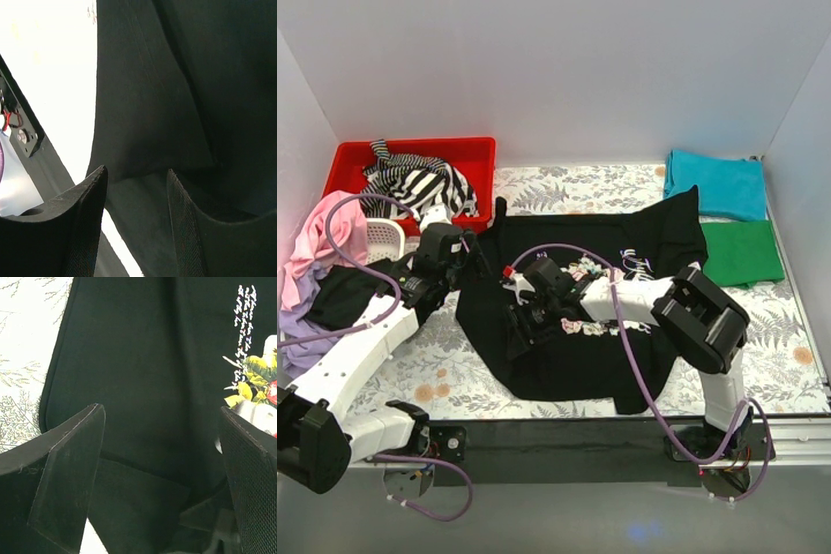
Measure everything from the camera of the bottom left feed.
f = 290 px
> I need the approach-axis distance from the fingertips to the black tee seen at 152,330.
I'd say 14.9 cm.
